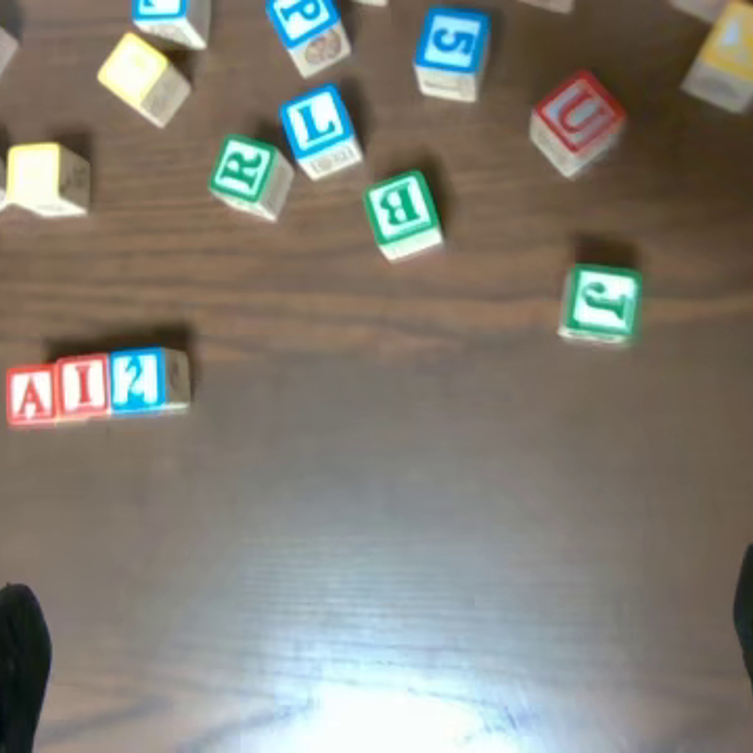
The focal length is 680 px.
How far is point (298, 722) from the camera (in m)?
0.346
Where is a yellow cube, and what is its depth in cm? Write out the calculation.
Position in the image: (47, 170)
Opposite edges: (48, 143), (48, 216)
Apparent size = 216 - 143 = 73 px
Actual size ≈ 3.9 cm
Depth = focal length * actual size / apparent size = 680 * 3.9 / 73 = 36.3 cm
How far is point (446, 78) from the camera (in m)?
0.327
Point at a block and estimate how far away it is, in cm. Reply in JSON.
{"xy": [747, 44], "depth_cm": 29.5}
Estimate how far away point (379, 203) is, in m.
0.321
